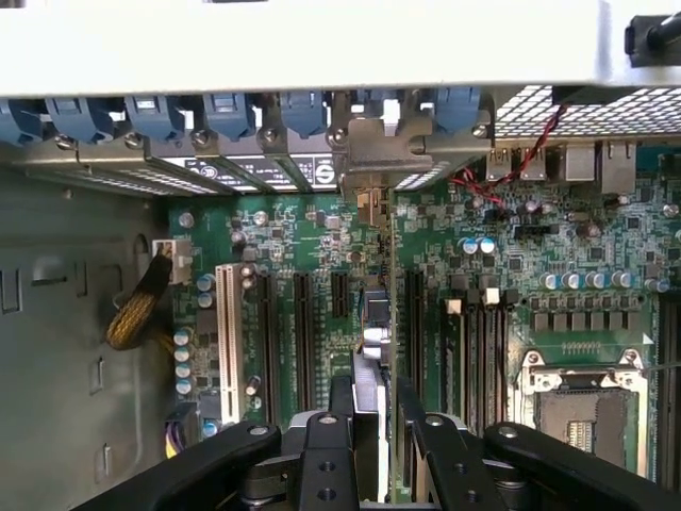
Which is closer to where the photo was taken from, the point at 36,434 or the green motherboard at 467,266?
point at 36,434
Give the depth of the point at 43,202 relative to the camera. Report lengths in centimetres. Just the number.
14.7
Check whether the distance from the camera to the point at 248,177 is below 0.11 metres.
no
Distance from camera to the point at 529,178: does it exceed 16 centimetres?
yes
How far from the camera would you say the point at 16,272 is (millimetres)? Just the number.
135
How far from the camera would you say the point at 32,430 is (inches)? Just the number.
5.5
